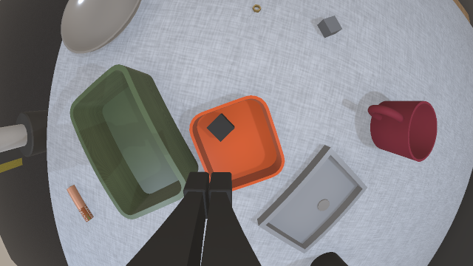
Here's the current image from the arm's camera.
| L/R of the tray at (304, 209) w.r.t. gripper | Right. |
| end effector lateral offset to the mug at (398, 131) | Right 21.2 cm. |
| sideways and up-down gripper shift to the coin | Right 14.1 cm and down 12.1 cm. |
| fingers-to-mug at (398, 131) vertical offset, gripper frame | Up 0.1 cm. |
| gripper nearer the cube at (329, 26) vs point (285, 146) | Point (285, 146). |
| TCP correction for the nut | Right 4.4 cm and up 14.1 cm. |
